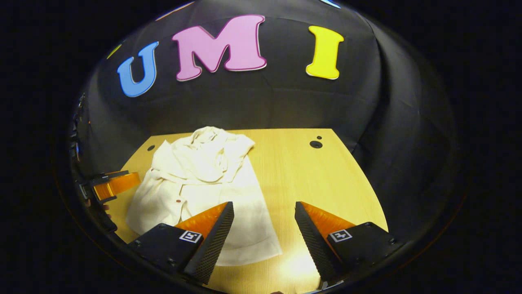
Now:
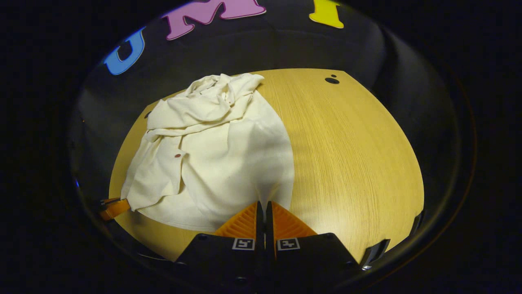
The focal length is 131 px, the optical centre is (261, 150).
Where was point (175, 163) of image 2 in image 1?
[176, 205]
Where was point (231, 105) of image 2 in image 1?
[224, 171]
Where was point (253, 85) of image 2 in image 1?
[244, 152]
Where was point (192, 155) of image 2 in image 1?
[189, 202]
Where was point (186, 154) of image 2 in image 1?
[185, 201]
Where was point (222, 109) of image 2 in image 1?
[217, 173]
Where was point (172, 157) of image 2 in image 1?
[174, 201]
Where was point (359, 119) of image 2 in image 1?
[330, 186]
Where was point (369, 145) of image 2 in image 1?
[332, 209]
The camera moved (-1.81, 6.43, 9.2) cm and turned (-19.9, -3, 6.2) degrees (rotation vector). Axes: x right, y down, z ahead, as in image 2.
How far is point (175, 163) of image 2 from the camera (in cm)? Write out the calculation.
Same point in image 1: (176, 205)
Lens distortion: too large to triangulate
Depth ≈ 22.9 cm
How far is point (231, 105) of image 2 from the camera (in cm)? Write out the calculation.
Same point in image 1: (224, 171)
Lens distortion: too large to triangulate
Depth ≈ 29.0 cm
